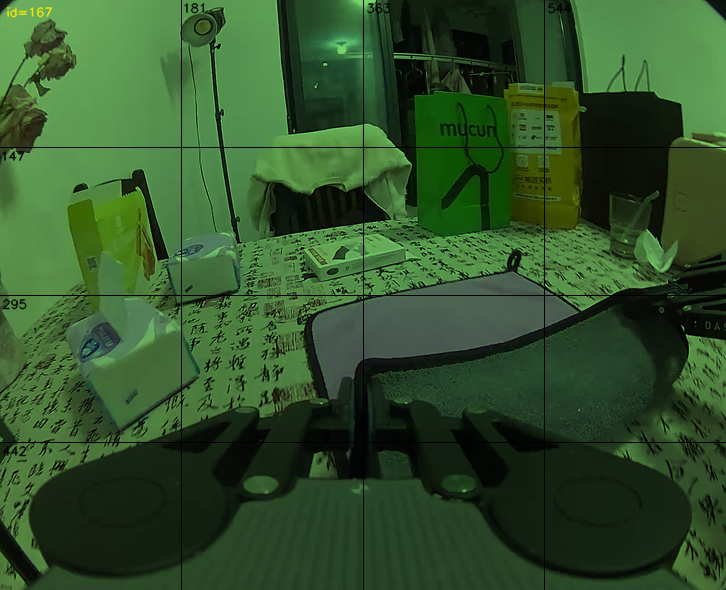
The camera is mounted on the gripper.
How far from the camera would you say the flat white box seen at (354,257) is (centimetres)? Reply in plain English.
47.3 centimetres.
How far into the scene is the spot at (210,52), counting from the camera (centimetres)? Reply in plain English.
That's 122.2 centimetres.
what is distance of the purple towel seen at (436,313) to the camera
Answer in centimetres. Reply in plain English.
It's 35.1 centimetres away.
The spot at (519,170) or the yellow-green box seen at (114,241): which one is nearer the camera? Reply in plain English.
The yellow-green box seen at (114,241) is closest.
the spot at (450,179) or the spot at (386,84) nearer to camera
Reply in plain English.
The spot at (450,179) is the nearer one.
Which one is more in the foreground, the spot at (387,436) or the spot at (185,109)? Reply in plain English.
the spot at (387,436)
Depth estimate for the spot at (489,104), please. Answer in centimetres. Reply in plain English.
I'd say 52.4 centimetres.
